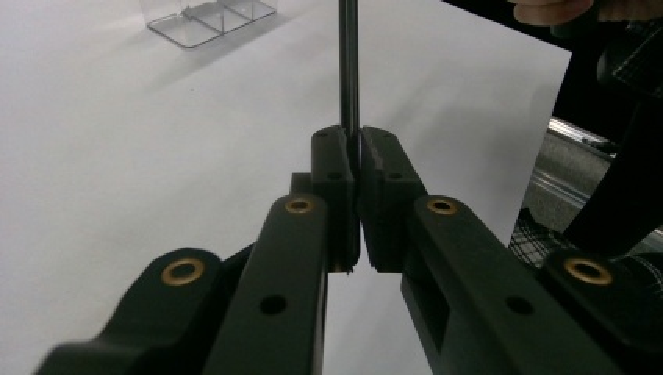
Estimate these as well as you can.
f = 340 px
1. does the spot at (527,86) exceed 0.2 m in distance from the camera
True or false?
true
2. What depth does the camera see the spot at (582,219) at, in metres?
0.436 m
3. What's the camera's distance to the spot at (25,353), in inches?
5.7 in
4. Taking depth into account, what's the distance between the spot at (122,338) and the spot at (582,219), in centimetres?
52.6 cm
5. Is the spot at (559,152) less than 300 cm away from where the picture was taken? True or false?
true
